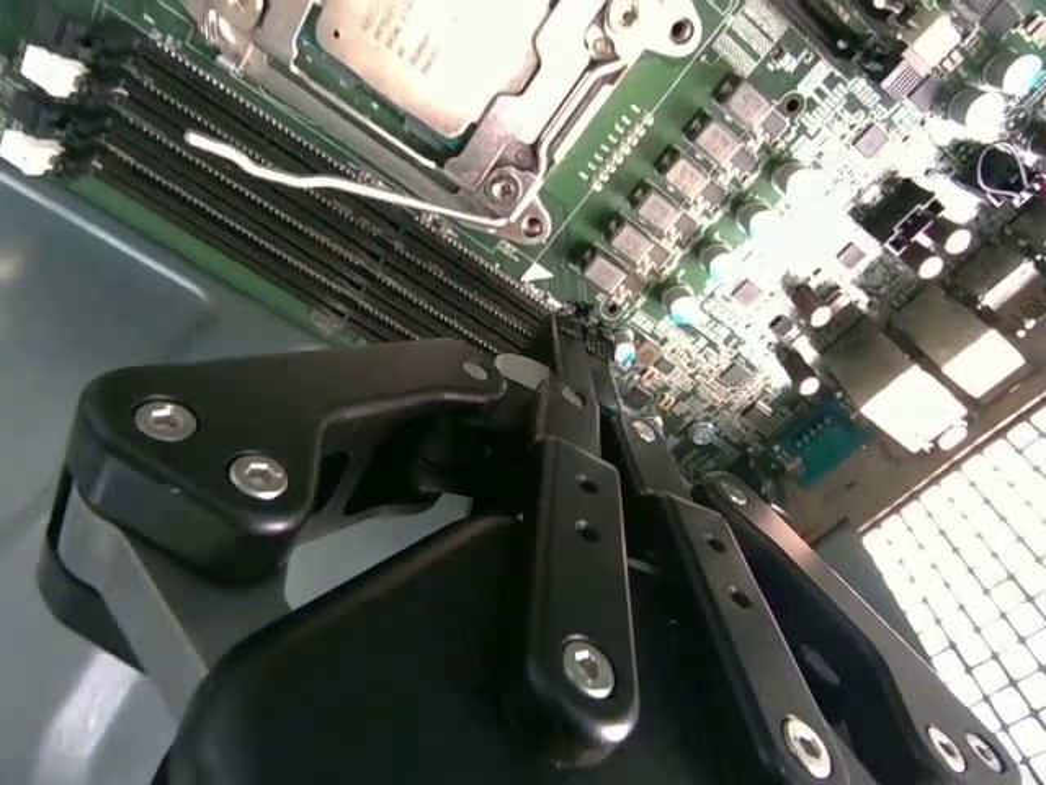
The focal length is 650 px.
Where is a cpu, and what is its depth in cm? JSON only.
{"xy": [429, 59], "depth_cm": 14.1}
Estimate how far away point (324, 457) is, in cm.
8.9
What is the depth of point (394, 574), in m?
0.073
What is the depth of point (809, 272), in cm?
17.4
